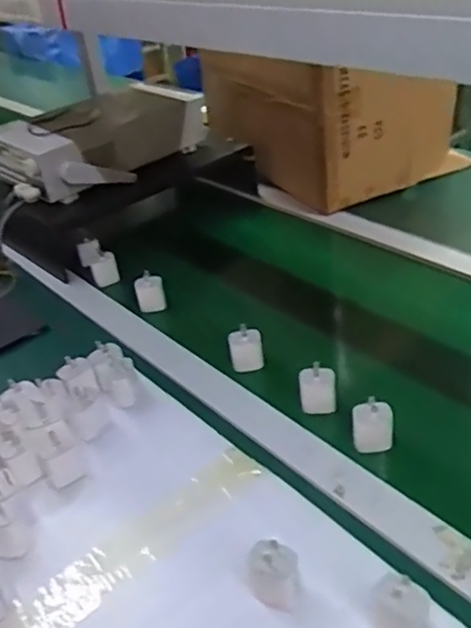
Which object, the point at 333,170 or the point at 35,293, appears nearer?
the point at 35,293

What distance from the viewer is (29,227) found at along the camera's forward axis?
1.082 meters

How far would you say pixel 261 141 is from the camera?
1.205 m

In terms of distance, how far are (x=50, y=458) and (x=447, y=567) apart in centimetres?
41.2

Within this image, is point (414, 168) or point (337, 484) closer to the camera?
point (337, 484)

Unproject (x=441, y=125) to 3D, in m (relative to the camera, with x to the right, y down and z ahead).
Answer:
(0.382, -0.350, 1.151)

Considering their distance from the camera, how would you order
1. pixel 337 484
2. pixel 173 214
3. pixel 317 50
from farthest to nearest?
pixel 173 214 → pixel 317 50 → pixel 337 484

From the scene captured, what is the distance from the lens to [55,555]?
2.026ft

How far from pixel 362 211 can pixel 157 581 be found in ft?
2.757

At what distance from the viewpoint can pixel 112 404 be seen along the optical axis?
75.5 cm

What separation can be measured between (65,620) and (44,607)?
2.3 cm

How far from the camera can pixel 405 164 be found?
117.3 centimetres

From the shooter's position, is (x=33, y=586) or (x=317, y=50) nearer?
(x=33, y=586)

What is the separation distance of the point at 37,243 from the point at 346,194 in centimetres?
56.1

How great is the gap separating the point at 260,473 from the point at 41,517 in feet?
0.736

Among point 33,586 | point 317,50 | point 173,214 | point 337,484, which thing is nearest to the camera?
point 33,586

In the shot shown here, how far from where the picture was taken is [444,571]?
57.1cm

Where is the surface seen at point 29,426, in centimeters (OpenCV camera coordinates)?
(-23.0, 12.5, 72.3)

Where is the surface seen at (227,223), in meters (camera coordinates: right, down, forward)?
(-0.016, -0.177, 1.234)

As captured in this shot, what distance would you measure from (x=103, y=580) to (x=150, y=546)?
52 millimetres

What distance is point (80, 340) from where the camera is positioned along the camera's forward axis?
93.8 centimetres

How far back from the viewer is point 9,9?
869mm

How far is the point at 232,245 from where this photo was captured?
1262mm
